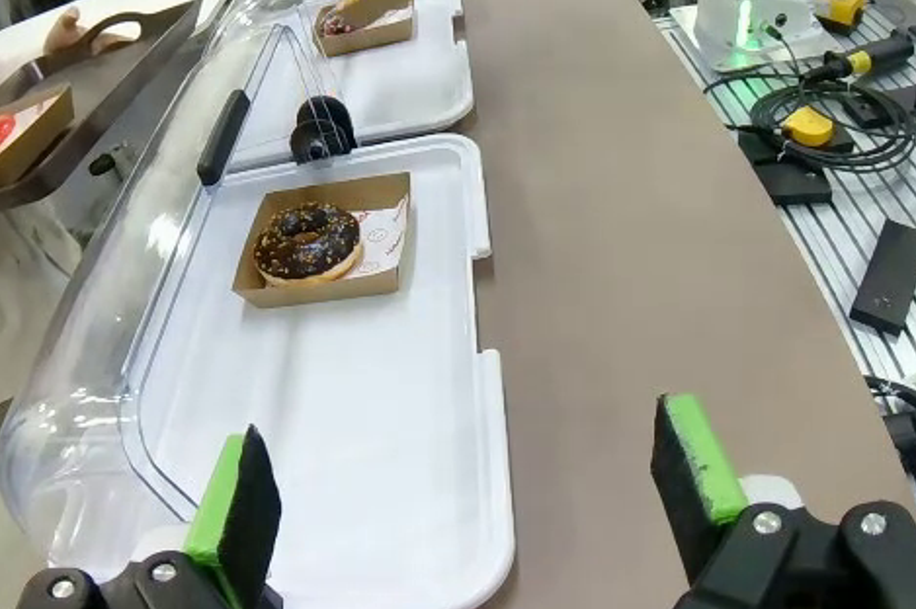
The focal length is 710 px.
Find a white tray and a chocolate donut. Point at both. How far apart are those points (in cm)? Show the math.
White tray: at (370, 397), depth: about 48.3 cm
Chocolate donut: at (309, 243), depth: about 58.8 cm
Difference in the image plane: about 11.8 cm
Depth difference = 58.8 - 48.3 = 10.5 cm
Distance = sqrt(difference in the image plane^2 + depth difference^2) = sqrt(11.8^2 + 10.5^2) = 15.8 cm
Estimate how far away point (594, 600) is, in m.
0.339
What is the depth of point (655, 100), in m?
0.692
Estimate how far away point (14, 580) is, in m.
1.348
